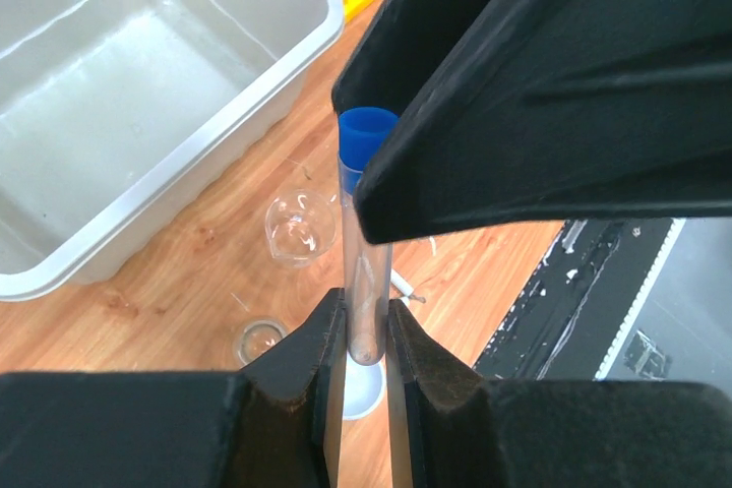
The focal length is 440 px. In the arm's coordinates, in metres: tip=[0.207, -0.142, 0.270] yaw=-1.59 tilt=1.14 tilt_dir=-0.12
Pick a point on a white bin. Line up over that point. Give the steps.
White bin: at (93, 90)
Going straight down, the gripper lands at: (366, 303)
Gap right in the image ≈ -0.203 m
Gap up in the image ≈ 0.211 m
Image right, in the arm's axes = (cos(yaw), sin(yaw)) = (cos(-1.59), sin(-1.59)) = (-0.019, -1.000)
Image up, in the arm's axes = (-sin(yaw), cos(yaw)) = (1.000, -0.019)
Move = gap right · image right + gap up · image up = -0.203 · (-0.019, -1.000) + 0.211 · (1.000, -0.019) = (0.215, 0.199) m
Target = tip + move = (0.207, -0.142) + (0.215, 0.199) = (0.422, 0.057) m
Distance to move = √(0.215² + 0.199²) = 0.293 m
Already lined up (within 0.02 m)? 0.293 ≥ 0.02, so no
